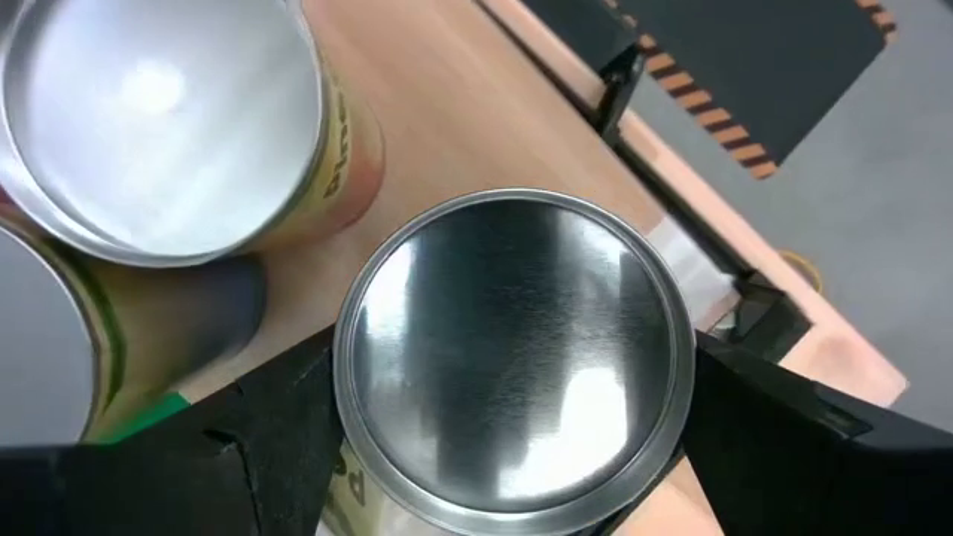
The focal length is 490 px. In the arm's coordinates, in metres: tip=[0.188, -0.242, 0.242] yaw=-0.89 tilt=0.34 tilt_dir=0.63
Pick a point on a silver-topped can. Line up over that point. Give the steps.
Silver-topped can: pixel (512, 358)
Where the gripper would land: (520, 348)
Gap right in the picture ≈ -0.003 m
Gap up in the picture ≈ 0.001 m
Picture right, in the arm's axes = (cos(yaw), sin(yaw)) = (cos(-0.89), sin(-0.89)) = (0.629, -0.777)
Picture up, in the arm's axes = (-sin(yaw), cos(yaw)) = (0.777, 0.629)
Move = gap right · picture right + gap up · picture up = -0.003 · (0.629, -0.777) + 0.001 · (0.777, 0.629) = (-0.001, 0.003) m
Goal = tip + move = (0.188, -0.242) + (-0.001, 0.003) = (0.187, -0.239) m
Length of the move = √((-0.001)² + 0.003²) = 0.003 m
Lined up to begin with (within 0.02 m)? 0.003 < 0.02, so yes
